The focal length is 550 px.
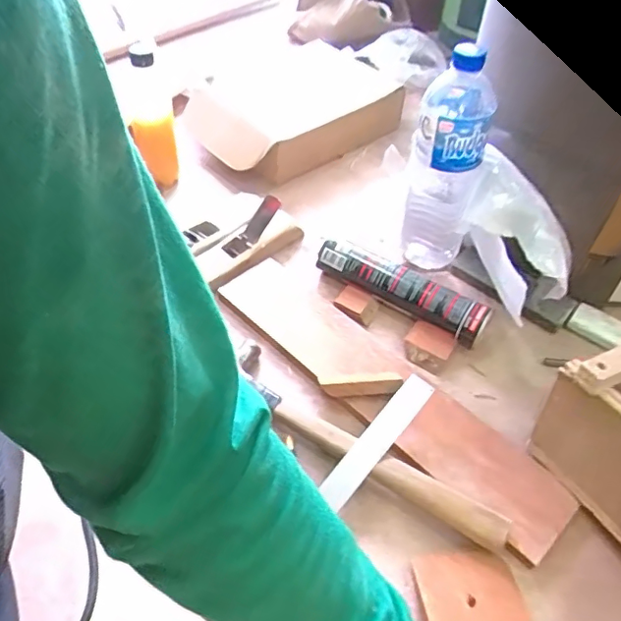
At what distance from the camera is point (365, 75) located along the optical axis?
3.029 ft

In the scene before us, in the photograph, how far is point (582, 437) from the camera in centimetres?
45.5

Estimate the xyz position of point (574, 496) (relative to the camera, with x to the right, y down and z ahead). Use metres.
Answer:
(0.231, 0.163, 0.483)

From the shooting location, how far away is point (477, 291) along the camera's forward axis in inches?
25.47

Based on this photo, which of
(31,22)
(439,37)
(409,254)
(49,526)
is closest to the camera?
(31,22)

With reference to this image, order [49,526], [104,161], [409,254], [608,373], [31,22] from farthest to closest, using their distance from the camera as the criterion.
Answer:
[409,254]
[49,526]
[608,373]
[104,161]
[31,22]

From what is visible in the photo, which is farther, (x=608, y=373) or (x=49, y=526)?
(x=49, y=526)

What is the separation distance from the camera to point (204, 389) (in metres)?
0.272

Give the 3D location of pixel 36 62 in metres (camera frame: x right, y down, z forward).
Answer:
(-0.078, -0.071, 0.158)

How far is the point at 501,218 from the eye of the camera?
1.807 ft

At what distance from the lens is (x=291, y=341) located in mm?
611

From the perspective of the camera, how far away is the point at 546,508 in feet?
1.588

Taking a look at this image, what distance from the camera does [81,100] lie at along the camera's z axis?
7.10 inches

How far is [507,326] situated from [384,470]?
0.237 m

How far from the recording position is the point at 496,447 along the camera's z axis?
1.720 feet

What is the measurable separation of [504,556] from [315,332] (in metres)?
0.285

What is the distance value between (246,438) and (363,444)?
0.246 metres

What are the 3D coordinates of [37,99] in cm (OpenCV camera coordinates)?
(-8.0, -6.2, 16.2)

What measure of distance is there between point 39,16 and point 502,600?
476mm

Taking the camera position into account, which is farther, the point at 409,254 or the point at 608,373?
the point at 409,254

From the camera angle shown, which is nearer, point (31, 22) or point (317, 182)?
point (31, 22)

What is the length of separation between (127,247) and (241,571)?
0.180 meters

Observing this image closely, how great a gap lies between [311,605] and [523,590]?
9.54 inches
